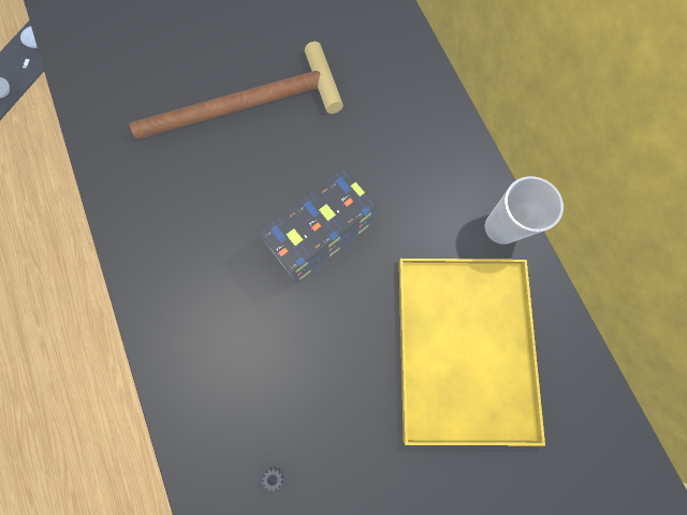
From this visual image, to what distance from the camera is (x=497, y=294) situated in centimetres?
54.5

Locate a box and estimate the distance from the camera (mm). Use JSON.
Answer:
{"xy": [319, 224], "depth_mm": 488}

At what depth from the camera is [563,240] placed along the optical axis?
1.045 metres

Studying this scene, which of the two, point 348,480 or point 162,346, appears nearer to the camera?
point 348,480

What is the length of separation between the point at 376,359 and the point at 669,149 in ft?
2.056

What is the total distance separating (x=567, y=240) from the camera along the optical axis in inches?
40.49

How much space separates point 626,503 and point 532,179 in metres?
0.416

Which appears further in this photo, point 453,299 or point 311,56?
point 311,56

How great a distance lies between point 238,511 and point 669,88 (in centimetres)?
89.0

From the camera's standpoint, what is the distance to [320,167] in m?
0.588

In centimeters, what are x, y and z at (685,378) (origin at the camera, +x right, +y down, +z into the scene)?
(72.0, 25.4, 83.7)

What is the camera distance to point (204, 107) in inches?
22.81

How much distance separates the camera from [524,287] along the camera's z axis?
0.544m

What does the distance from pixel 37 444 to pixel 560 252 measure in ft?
5.794

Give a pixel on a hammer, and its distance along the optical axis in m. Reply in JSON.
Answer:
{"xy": [250, 98], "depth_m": 0.586}

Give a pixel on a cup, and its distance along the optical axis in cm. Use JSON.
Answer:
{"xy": [526, 208], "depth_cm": 53.8}

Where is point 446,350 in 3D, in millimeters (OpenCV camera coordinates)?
(136, 123, 527)

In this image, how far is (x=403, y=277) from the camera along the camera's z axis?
1.760 ft

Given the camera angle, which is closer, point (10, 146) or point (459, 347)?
point (459, 347)

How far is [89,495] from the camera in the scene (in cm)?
131.0

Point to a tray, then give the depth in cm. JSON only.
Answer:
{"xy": [468, 353], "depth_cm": 52.7}
